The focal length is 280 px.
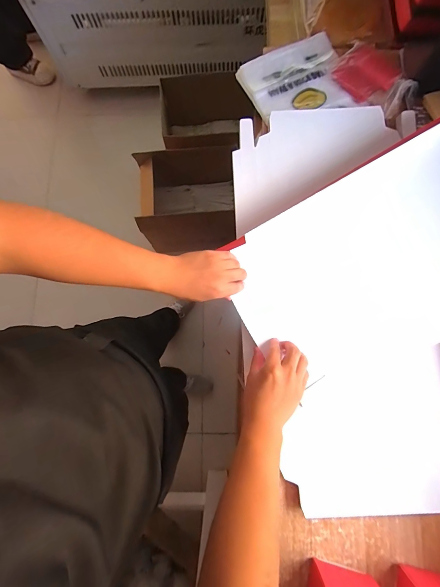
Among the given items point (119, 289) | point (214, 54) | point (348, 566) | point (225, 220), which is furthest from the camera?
point (214, 54)

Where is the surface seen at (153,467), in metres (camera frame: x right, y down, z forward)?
(-0.082, 0.214, 0.339)

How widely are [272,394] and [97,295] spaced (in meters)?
0.901

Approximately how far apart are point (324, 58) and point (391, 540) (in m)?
0.866

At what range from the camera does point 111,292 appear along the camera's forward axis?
1.117 m

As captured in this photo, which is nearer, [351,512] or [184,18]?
[351,512]

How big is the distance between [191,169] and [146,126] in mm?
549

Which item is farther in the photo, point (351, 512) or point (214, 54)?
point (214, 54)

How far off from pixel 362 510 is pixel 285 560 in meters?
0.140

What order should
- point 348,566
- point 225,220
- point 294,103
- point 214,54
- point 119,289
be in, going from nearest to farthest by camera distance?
point 348,566 < point 294,103 < point 225,220 < point 119,289 < point 214,54

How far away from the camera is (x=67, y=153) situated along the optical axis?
5.038 feet

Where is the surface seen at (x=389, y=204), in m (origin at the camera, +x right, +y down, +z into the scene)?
(0.280, -0.147, 0.455)

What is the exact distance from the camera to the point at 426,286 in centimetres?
45.4

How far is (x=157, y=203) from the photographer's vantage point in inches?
50.74

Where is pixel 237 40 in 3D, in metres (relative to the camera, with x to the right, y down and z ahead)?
(0.076, -1.116, 1.216)

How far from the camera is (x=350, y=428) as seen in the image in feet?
1.484

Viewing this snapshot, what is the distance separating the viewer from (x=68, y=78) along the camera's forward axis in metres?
1.335

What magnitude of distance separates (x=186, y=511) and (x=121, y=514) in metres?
0.815

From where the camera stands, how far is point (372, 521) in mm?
427

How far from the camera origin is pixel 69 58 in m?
1.233

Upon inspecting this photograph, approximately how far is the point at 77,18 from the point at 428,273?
1.525 m

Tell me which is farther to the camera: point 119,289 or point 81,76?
point 81,76

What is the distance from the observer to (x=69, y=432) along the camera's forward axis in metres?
0.219
